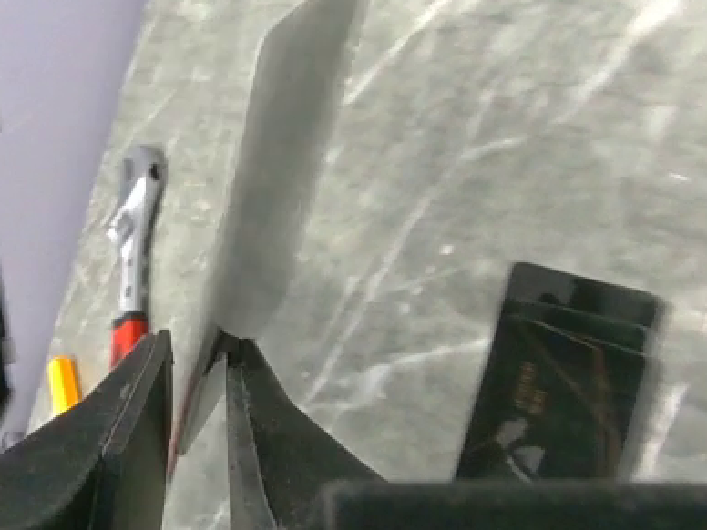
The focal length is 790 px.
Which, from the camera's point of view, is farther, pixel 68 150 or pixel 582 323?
pixel 68 150

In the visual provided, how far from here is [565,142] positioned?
0.271 meters

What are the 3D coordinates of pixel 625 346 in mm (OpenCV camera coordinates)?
(76, 23, 240)

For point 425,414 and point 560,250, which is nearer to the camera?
point 560,250

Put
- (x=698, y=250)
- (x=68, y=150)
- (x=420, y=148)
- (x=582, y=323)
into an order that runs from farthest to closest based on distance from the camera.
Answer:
(x=68, y=150) > (x=420, y=148) > (x=582, y=323) > (x=698, y=250)

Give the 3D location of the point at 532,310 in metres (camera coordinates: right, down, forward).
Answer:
(0.057, 0.015, 0.268)

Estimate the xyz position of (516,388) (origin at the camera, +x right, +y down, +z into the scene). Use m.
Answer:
(0.051, 0.040, 0.266)

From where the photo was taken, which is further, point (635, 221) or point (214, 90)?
point (214, 90)

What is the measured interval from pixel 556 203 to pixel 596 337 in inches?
1.86

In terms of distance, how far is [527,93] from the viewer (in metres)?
0.287

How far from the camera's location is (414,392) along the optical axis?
30.5 centimetres

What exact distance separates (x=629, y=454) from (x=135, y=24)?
1.764 ft

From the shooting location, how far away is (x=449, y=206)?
1.007 feet

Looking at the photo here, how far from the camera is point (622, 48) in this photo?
0.261 metres

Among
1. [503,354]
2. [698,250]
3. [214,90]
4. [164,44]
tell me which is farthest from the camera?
[164,44]

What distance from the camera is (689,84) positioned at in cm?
24.1

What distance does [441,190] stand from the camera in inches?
12.28

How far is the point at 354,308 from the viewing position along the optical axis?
1.118 ft

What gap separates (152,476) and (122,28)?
0.588m

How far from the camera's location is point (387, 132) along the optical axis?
0.343 m

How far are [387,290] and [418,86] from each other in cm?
8.5

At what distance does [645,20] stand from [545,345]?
4.10 inches

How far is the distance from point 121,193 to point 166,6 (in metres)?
0.146
